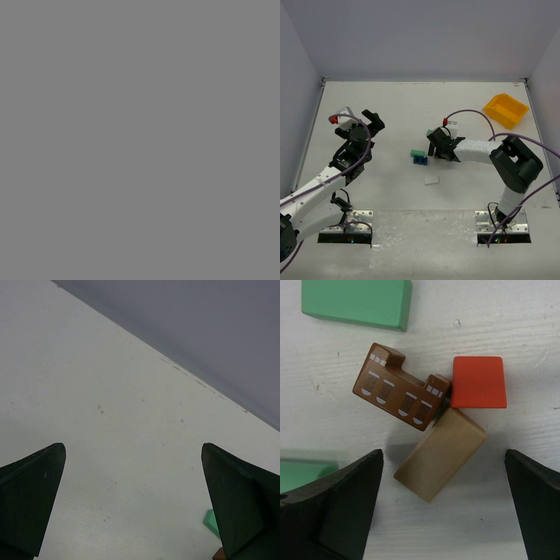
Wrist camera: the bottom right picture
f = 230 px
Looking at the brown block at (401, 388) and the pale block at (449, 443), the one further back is the pale block.
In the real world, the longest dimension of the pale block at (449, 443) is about 5.9 centimeters.
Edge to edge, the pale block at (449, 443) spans 2.9 centimeters.
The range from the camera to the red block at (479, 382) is 12.5 centimeters.
